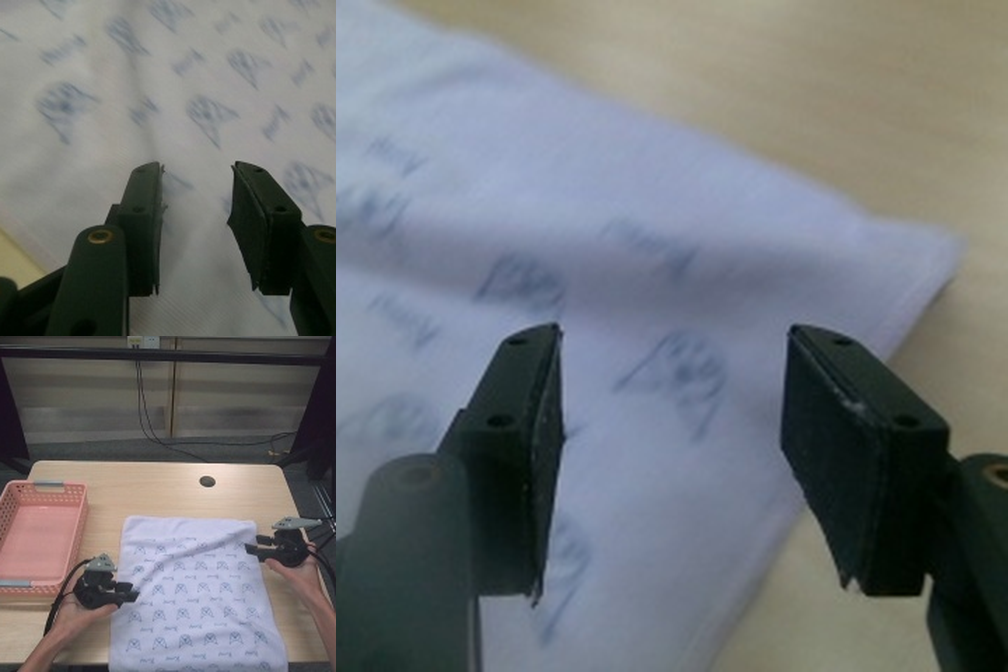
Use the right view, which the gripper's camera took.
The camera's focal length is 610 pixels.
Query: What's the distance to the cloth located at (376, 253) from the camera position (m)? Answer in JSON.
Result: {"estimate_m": 0.196}
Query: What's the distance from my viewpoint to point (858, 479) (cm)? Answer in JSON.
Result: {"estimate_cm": 7.9}
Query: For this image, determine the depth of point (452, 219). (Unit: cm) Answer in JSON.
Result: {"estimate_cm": 20.5}
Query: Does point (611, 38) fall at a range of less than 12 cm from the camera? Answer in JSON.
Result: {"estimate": false}
